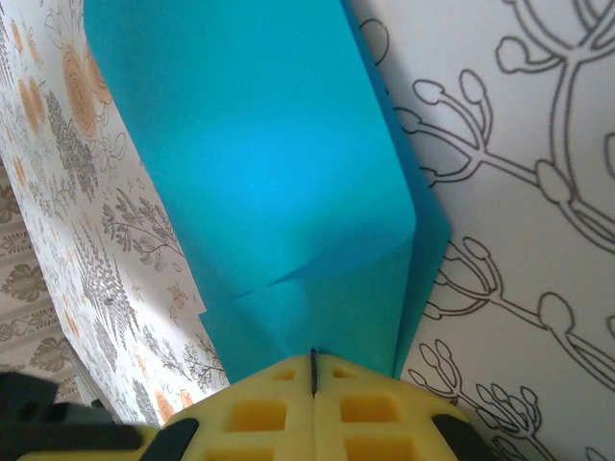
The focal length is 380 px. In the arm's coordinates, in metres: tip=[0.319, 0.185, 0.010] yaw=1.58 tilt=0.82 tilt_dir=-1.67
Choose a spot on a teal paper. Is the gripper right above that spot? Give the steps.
Teal paper: pixel (267, 139)
Going straight down, the gripper lands at: (320, 369)
Gap right in the image ≈ -0.013 m
Gap up in the image ≈ 0.056 m
Image right, in the arm's axes = (cos(yaw), sin(yaw)) = (cos(1.58), sin(1.58)) = (-0.009, 1.000)
Image up, in the arm's axes = (-sin(yaw), cos(yaw)) = (-1.000, -0.009)
Move = gap right × image right + gap up × image up = -0.013 × (-0.009, 1.000) + 0.056 × (-1.000, -0.009) = (-0.056, -0.014) m
Target = tip + move = (0.319, 0.185) + (-0.056, -0.014) = (0.263, 0.171) m
Length of the move = √((-0.056)² + (-0.014)²) = 0.058 m
Lined up (within 0.02 m)? 0.058 ≥ 0.02, so no
